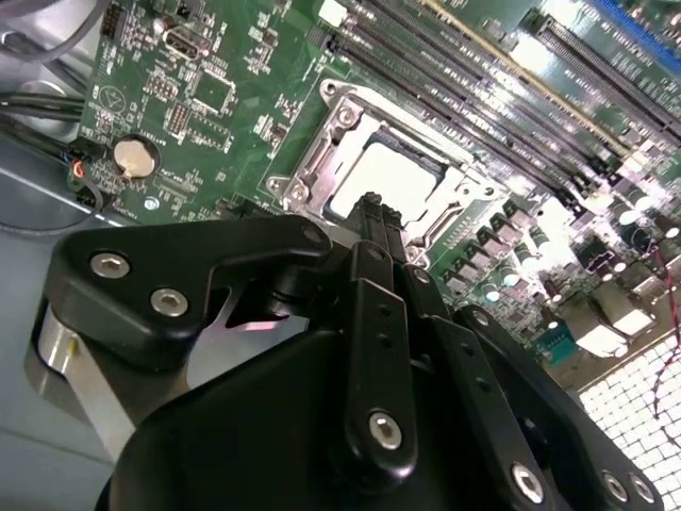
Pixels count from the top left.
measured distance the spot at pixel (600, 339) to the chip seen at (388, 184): 14.6 cm
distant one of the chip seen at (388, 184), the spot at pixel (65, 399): the chip seen at (388, 184)
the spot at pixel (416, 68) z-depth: 18.0 cm
